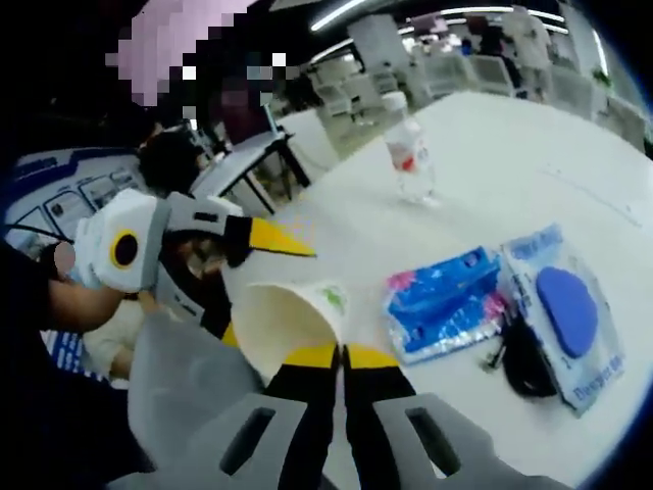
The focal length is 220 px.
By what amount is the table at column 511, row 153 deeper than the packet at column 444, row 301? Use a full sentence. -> The distance from the camera to the table at column 511, row 153 exceeds that to the packet at column 444, row 301 by 12.2cm.
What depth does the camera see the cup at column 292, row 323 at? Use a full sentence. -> From the lens, the cup at column 292, row 323 is about 12.2cm away.
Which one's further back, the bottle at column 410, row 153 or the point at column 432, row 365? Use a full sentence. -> Comparing the point at column 432, row 365 and the bottle at column 410, row 153, the more distant object is the bottle at column 410, row 153.
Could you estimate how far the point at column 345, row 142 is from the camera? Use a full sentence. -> The point at column 345, row 142 is at a depth of 254.3cm.
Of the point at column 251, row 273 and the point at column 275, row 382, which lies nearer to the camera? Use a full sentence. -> In the depth comparison of the point at column 251, row 273 and the point at column 275, row 382, the closer one is the point at column 275, row 382.
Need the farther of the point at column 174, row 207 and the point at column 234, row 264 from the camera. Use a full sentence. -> Of the point at column 174, row 207 and the point at column 234, row 264, the camera is farther from the point at column 234, row 264.
